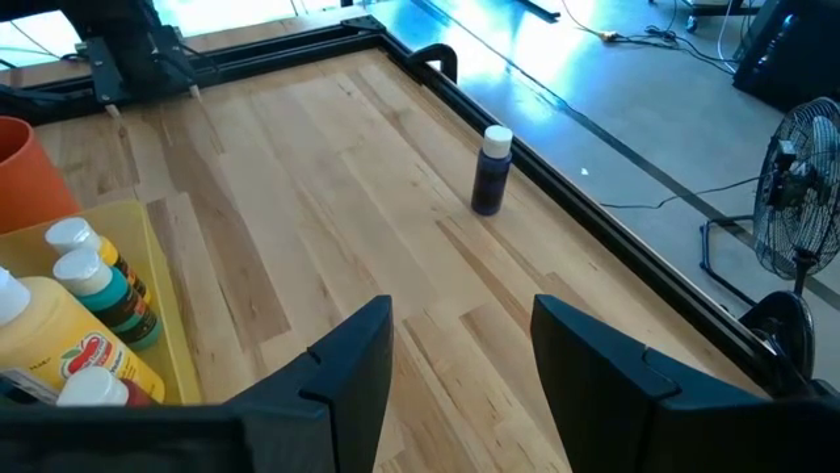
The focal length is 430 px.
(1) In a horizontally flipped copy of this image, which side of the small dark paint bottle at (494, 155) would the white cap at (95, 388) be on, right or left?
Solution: right
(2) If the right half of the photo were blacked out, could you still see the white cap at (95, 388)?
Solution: yes
